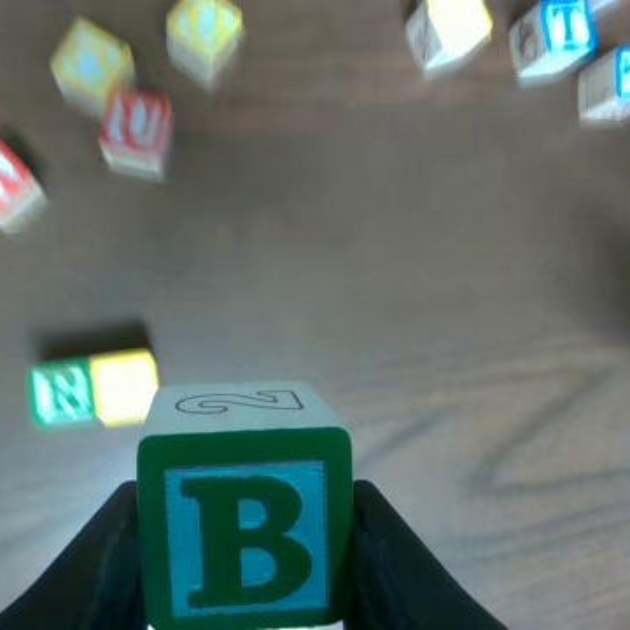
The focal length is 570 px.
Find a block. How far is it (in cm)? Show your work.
Pixel: (244, 448)
Edges: (138, 507), (352, 503)
Size in the image = sqrt((352 - 138)^2 + (507 - 503)^2) = 214 px
True size ≈ 2.9 cm
Depth = focal length * true size / size in the image = 570 * 2.9 / 214 = 7.7 cm
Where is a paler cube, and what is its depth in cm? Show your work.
Pixel: (622, 84)
Edges: (622, 46), (622, 121)
Size in the image = 121 - 46 = 75 px
True size ≈ 4.3 cm
Depth = focal length * true size / size in the image = 570 * 4.3 / 75 = 32.7 cm
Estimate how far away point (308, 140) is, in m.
0.321
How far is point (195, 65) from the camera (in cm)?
30.1
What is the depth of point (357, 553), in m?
0.076
